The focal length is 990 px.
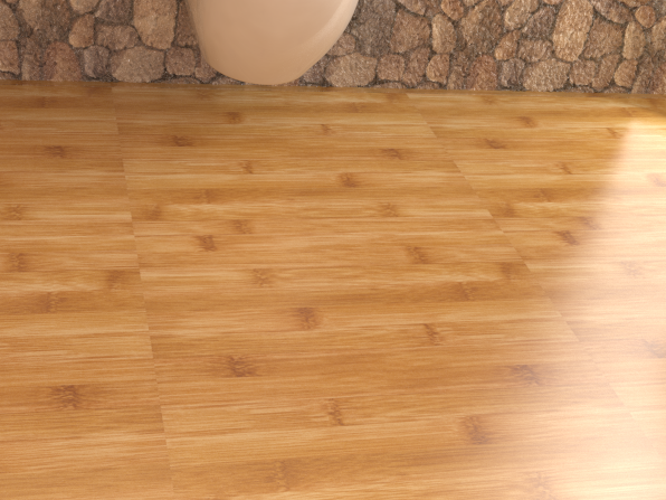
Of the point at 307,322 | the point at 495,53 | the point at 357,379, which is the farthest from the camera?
the point at 495,53

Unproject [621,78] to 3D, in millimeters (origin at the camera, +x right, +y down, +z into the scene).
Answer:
(855, -509, 3001)

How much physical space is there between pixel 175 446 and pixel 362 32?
4.86 ft

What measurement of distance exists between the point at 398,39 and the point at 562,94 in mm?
567

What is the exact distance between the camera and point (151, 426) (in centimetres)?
160

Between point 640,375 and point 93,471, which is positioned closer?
point 93,471

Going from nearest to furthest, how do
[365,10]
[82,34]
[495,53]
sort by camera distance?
[82,34], [365,10], [495,53]

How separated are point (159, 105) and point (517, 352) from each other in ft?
3.84

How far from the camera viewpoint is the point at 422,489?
5.20 ft

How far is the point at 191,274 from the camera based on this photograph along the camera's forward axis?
1.96m

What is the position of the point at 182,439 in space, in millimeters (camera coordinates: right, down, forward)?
(-242, 304, 1589)

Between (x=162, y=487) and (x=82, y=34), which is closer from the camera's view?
(x=162, y=487)

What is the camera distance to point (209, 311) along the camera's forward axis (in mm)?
1872

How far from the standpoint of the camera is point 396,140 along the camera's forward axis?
8.48 ft

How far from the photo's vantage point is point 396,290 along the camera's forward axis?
203cm

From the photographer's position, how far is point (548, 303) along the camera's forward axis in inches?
81.5

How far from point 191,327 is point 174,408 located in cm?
22

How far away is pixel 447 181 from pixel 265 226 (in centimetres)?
53

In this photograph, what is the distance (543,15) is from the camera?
2.81 m

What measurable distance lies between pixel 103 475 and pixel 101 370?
0.24m

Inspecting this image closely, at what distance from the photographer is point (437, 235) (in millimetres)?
2226

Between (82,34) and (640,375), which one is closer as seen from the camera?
(640,375)

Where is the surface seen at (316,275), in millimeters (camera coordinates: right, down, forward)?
(-34, 52, 2024)
